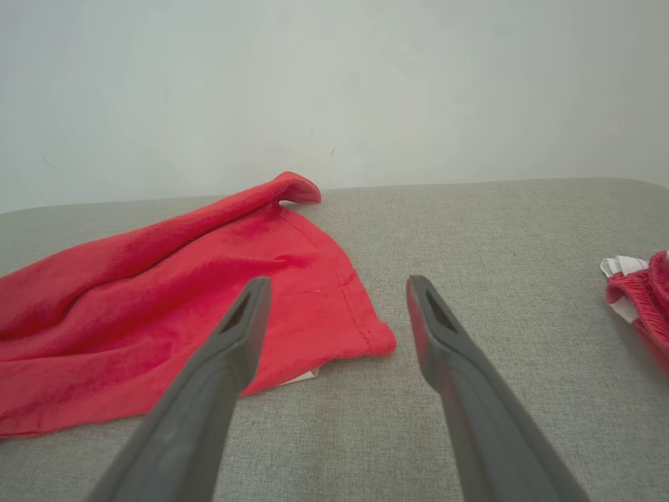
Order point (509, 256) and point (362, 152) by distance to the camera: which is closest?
Between point (362, 152) and point (509, 256), the nearer to the camera turns out to be point (509, 256).

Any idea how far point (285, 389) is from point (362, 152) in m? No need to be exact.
Straight-line distance, point (285, 389) to point (362, 152): 0.45 metres.

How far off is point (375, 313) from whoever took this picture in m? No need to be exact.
The picture puts point (375, 313) at a depth of 0.25 metres.

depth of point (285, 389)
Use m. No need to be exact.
In camera coordinates, point (285, 389) has a depth of 0.22 metres.

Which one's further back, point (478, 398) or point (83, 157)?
Of point (478, 398) and point (83, 157), the one sitting further away is point (83, 157).

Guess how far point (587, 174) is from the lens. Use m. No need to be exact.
From where the picture was taken, point (587, 174) is about 0.54 metres away.

